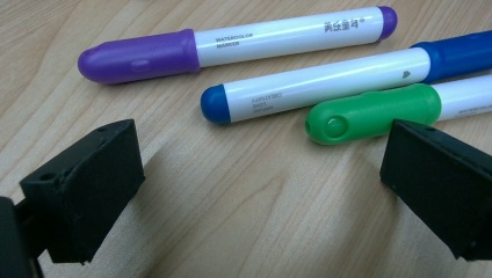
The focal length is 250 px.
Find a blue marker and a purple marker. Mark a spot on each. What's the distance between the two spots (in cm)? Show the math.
Blue marker: pixel (238, 101), depth ~ 9.2 cm
Purple marker: pixel (173, 53), depth ~ 10.0 cm
Difference in the image plane ~ 3.3 cm
Depth difference = 10.0 - 9.2 = 0.8 cm
Total distance = sqrt(difference in the image plane**2 + depth difference**2) = sqrt(3.3**2 + 0.8**2) = 3.4 cm
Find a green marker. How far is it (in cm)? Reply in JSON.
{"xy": [353, 118], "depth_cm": 8.8}
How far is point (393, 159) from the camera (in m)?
0.08
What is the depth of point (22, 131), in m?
0.10
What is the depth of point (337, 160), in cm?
9.9
